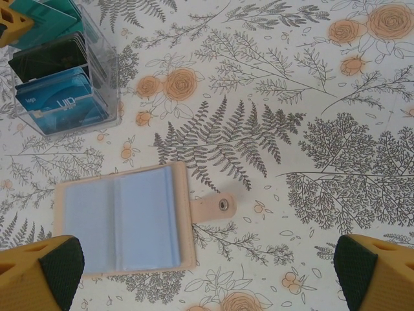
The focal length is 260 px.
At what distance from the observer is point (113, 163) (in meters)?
0.289

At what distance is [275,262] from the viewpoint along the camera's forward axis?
0.729 ft

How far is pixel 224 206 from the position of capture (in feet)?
0.795

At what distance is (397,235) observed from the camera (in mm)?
203

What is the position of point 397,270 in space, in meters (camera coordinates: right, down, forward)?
(0.049, 0.030, 0.065)

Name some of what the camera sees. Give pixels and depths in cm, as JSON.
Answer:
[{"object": "card holder", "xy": [119, 223], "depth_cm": 26.3}]

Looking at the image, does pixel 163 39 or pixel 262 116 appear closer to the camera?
pixel 262 116

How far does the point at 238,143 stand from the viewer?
0.255 metres

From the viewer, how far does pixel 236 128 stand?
0.259m

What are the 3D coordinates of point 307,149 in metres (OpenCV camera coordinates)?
(0.093, -0.005, 0.236)

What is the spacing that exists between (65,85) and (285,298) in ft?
0.978

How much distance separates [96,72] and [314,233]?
26.9 cm

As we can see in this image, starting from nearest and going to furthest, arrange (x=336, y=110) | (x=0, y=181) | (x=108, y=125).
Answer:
(x=336, y=110)
(x=108, y=125)
(x=0, y=181)

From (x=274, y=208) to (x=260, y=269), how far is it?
5.5cm

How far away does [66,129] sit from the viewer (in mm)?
306

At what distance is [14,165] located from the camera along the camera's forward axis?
0.329 metres

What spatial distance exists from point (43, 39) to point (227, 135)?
0.232m

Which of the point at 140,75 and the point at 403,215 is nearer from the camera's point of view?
the point at 403,215
